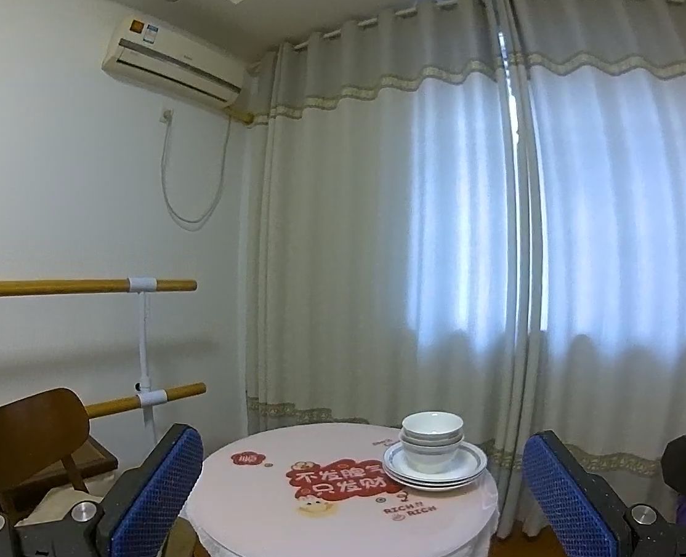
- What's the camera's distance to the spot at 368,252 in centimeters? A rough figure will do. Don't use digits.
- One hundred seventy-three centimetres
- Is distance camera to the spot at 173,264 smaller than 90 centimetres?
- No
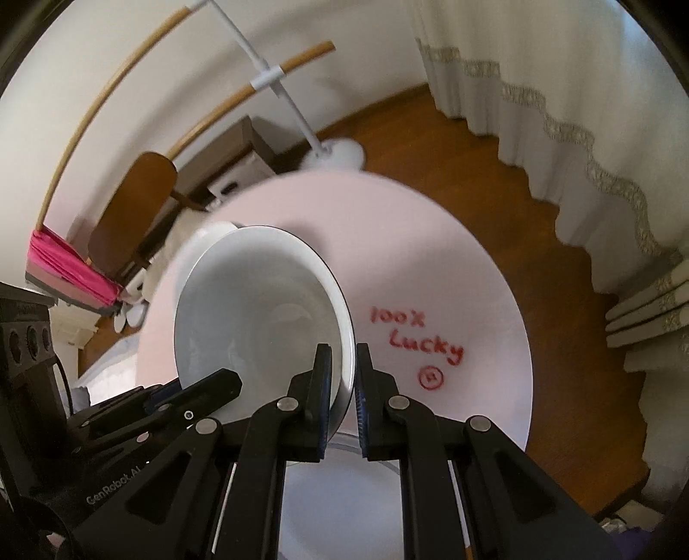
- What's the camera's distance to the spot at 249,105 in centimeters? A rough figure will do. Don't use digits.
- One hundred nine centimetres
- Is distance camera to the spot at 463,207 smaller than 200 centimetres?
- Yes
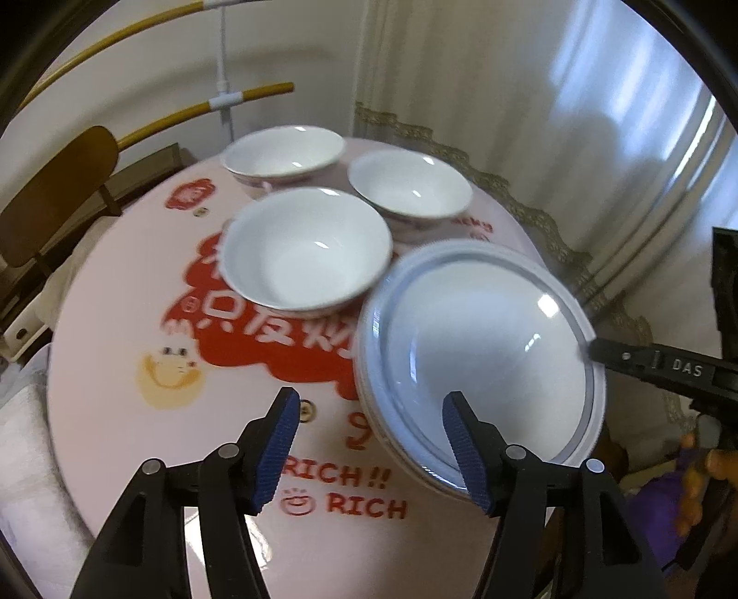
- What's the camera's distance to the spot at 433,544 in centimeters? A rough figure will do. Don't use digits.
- Fifteen centimetres
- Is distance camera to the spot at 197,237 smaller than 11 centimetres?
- No
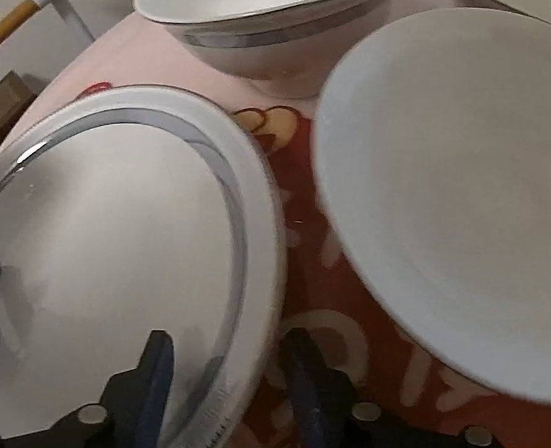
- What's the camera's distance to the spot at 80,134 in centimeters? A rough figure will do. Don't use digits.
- Nineteen centimetres
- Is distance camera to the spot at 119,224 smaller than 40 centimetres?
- Yes
